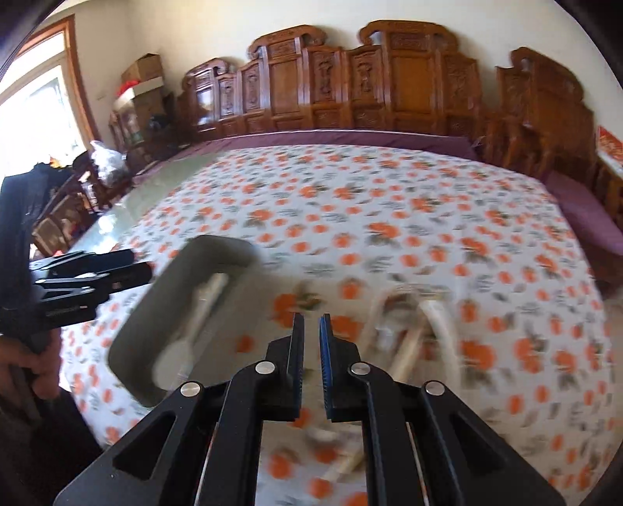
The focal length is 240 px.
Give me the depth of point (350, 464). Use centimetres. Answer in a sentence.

That's 13.9 centimeters.

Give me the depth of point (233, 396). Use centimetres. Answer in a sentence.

That's 6.4 centimeters.

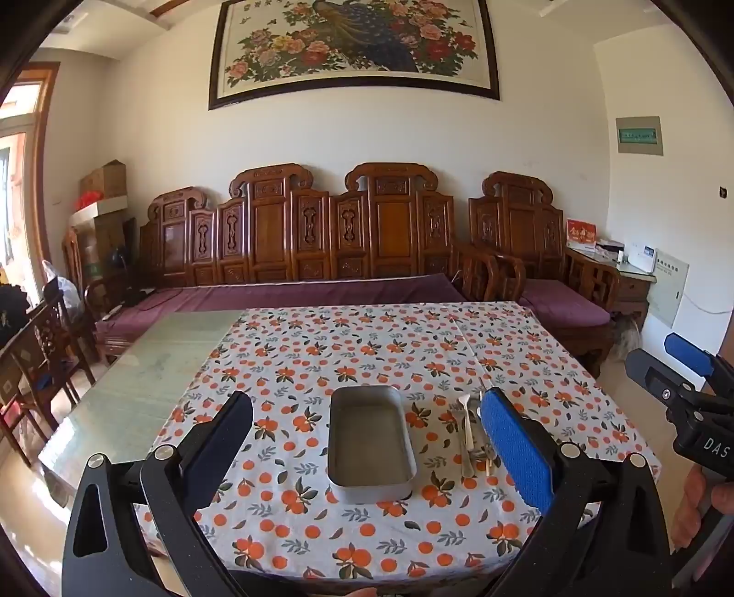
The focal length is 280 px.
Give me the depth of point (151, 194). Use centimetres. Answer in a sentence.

That's 144.0 centimeters.

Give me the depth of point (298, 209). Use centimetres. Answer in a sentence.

That's 149.3 centimeters.

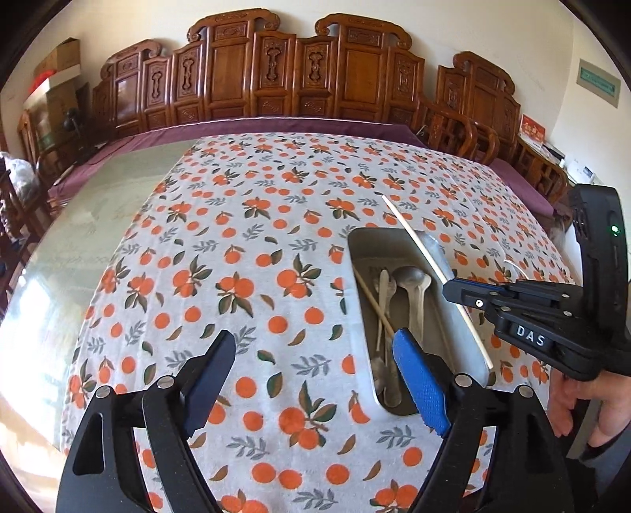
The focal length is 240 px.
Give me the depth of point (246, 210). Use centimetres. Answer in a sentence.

That's 37.2 centimeters.

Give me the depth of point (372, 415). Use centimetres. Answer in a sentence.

That's 18.6 centimeters.

